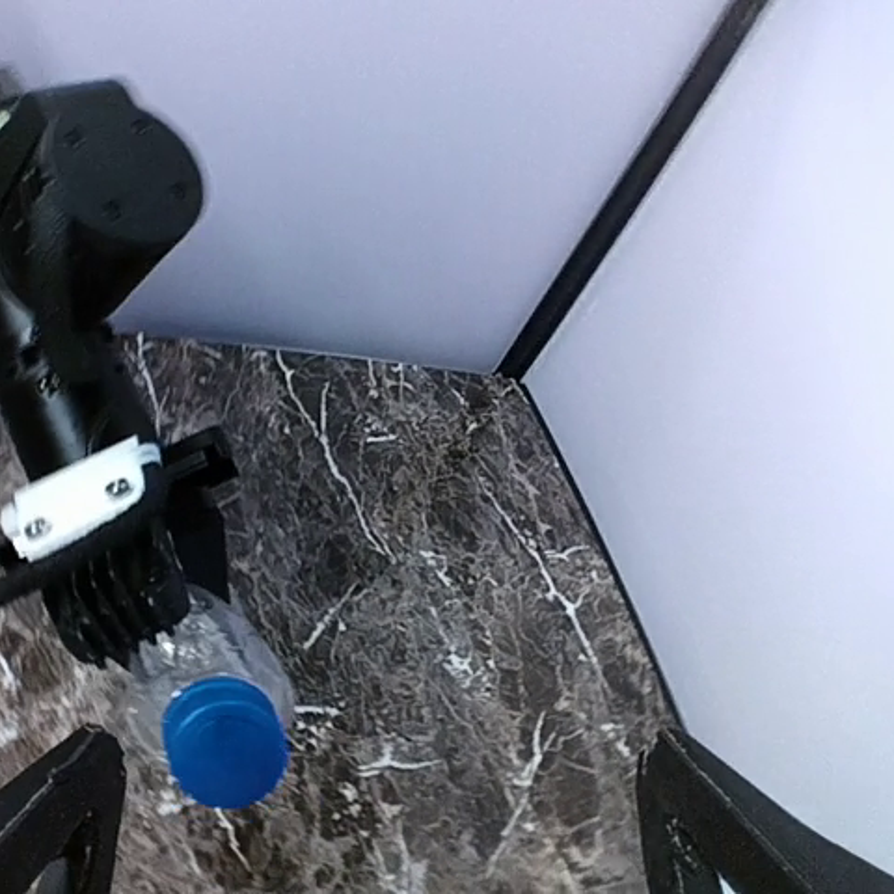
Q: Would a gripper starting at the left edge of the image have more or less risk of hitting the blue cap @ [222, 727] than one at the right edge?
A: more
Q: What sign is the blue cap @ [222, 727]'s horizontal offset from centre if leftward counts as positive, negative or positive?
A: positive
